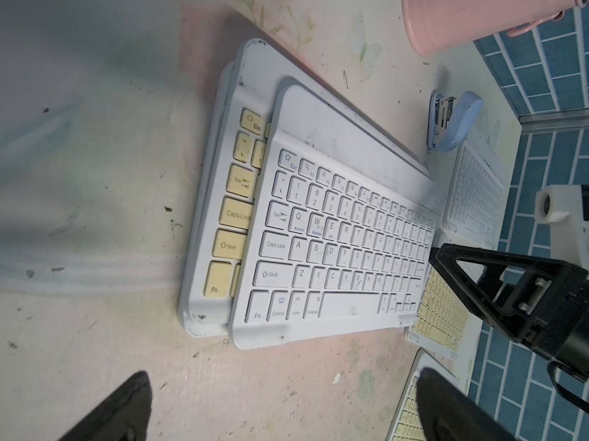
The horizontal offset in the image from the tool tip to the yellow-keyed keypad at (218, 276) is 36 millimetres left.
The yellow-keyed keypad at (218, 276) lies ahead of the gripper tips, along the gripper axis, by 55 millimetres.
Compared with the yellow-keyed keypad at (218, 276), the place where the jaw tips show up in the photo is lower.
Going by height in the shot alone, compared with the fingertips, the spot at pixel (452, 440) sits lower.
